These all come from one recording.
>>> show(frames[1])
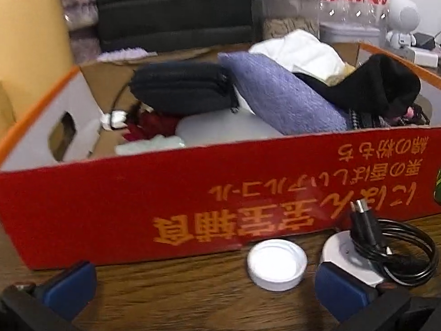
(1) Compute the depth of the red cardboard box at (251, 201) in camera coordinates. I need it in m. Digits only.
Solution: 0.166
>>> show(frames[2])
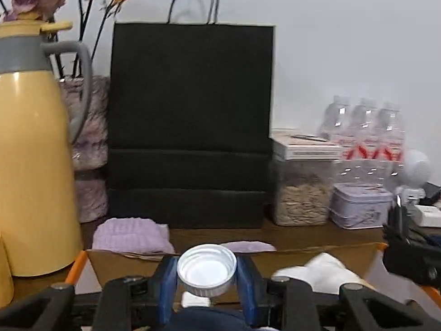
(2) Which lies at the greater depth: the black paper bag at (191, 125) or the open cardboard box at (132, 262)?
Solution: black paper bag
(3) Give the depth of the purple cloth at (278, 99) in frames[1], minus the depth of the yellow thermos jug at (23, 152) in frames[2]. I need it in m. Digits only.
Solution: -0.136
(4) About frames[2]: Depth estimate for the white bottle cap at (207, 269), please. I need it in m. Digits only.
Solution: 0.142
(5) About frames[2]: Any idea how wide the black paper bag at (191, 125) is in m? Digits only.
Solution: 0.254
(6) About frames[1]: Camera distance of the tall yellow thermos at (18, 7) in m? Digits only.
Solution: 0.330
